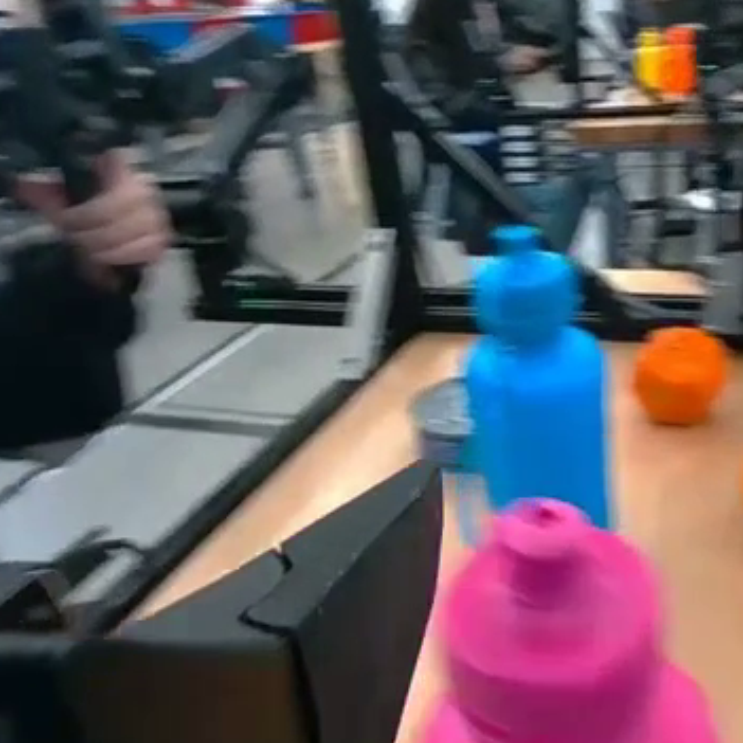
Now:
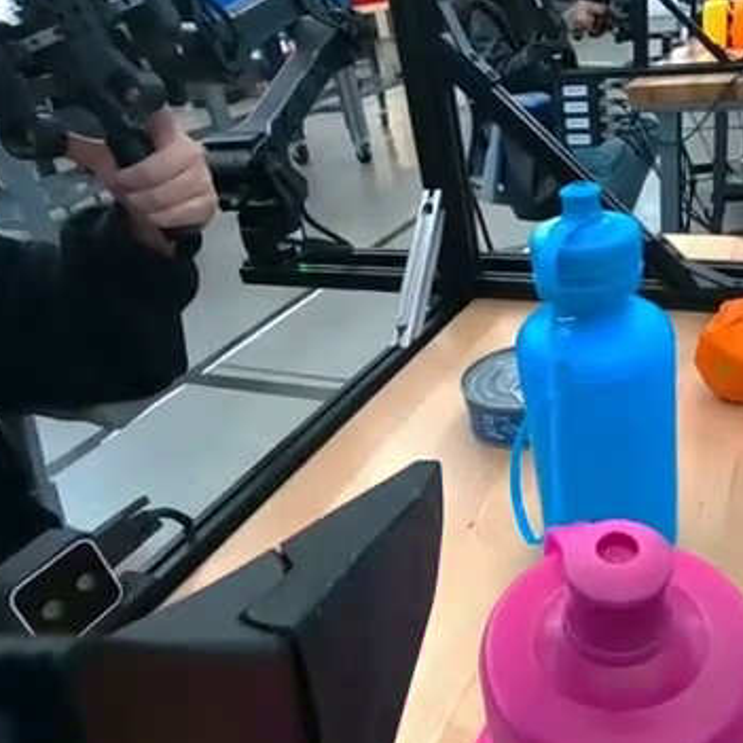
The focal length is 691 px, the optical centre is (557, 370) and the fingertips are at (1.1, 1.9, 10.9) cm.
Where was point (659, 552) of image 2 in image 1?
[579, 524]
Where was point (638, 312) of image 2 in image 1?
[574, 341]
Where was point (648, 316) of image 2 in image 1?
[584, 345]
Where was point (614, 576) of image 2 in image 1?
[541, 539]
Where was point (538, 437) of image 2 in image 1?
[486, 459]
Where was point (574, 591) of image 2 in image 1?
[510, 554]
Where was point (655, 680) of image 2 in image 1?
[575, 624]
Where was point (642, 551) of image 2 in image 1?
[565, 522]
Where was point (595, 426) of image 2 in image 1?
[538, 446]
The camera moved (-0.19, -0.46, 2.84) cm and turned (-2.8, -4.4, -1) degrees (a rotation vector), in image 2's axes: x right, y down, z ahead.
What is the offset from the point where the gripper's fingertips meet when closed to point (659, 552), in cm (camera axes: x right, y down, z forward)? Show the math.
In image 1: (579, 524)
Lens distortion: small
With the camera's turn undone = (579, 524) rotated by (2.8, 4.4, 1) degrees = (629, 490)
Parallax in y = 490 - 552 = -62 px
Pixels from centre = 490 - 370 = 120 px
Depth = (focal length × move down - pixels from centre × move ahead) / parallax = (691 × (-0.46) - 120 × 2.84) / (-62) = (-317.86 - 340.8) / (-62) = -658.66 / (-62) = 10.6 cm
Right of the camera = (x - centre x) × depth / focal length = (659 - 557) × 10.6 / 691 = 1.6 cm
Down from the camera = (y - centre y) × depth / focal length = (552 - 370) × 10.6 / 691 = 2.8 cm
Offset = (right, down, depth) - fingertips = (1.6, 2.8, 10.6) - (1.1, 1.9, 10.9) = (0.5, 0.9, -0.3) cm
Would closing now pinch that exact spot? yes
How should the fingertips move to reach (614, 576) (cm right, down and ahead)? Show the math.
In image 1: (541, 539)
Lens distortion: small
With the camera's turn undone = (541, 539) rotated by (2.8, 4.4, 1) degrees = (591, 504)
Parallax in y = 504 - 576 = -72 px
Pixels from centre = 504 - 370 = 134 px
Depth = (focal length × move down - pixels from centre × move ahead) / parallax = (691 × (-0.46) - 134 × 2.84) / (-72) = (-317.86 - 380.56) / (-72) = -698.42 / (-72) = 9.7 cm
Right of the camera = (x - centre x) × depth / focal length = (614 - 557) × 9.7 / 691 = 0.8 cm
Down from the camera = (y - centre y) × depth / focal length = (576 - 370) × 9.7 / 691 = 2.9 cm
Offset = (right, down, depth) - fingertips = (0.8, 2.9, 9.7) - (1.1, 1.9, 10.9) = (-0.3, 1.0, -1.2) cm
Would closing now pinch that exact spot? yes
